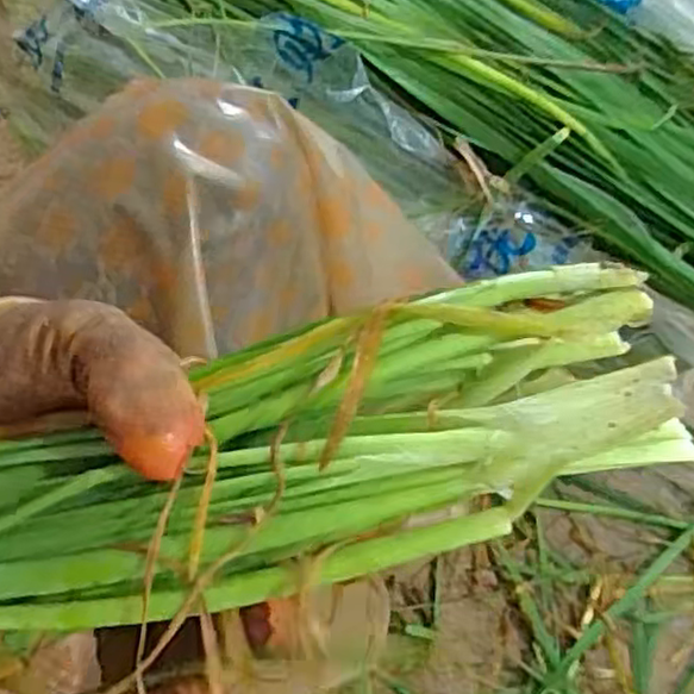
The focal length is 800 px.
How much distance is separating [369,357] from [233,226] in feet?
0.359

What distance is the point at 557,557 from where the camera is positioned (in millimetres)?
669

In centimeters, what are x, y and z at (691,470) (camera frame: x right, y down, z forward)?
(29.1, 10.2, 70.3)

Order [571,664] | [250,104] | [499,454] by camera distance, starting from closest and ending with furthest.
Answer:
[499,454] → [250,104] → [571,664]

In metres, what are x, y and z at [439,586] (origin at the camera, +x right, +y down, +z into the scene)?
(0.071, 0.180, 0.644)

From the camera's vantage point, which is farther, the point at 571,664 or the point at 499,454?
the point at 571,664

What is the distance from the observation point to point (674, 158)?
18.26 inches

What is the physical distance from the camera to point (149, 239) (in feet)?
0.908

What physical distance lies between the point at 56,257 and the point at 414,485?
0.539 feet

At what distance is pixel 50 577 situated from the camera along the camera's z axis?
20.0 cm

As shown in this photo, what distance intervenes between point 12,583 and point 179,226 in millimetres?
124

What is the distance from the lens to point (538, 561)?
66.7 centimetres

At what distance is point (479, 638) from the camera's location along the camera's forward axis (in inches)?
24.97

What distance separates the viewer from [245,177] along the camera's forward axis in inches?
11.30

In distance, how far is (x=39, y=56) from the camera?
18.70 inches

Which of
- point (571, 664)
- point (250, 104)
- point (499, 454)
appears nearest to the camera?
point (499, 454)

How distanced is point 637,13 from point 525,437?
45.0cm

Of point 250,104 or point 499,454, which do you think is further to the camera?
point 250,104

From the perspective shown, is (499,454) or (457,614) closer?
(499,454)

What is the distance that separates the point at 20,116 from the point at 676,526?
0.594 meters

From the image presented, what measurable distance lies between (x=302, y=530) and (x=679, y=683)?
540 mm

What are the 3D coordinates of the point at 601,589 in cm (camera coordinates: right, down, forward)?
(19.7, 18.5, 65.4)

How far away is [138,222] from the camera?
0.906 ft
